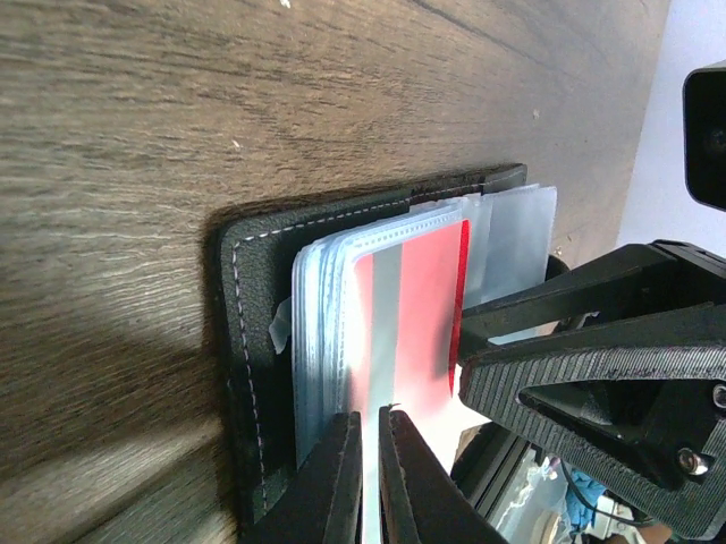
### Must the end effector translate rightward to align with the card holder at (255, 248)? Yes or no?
no

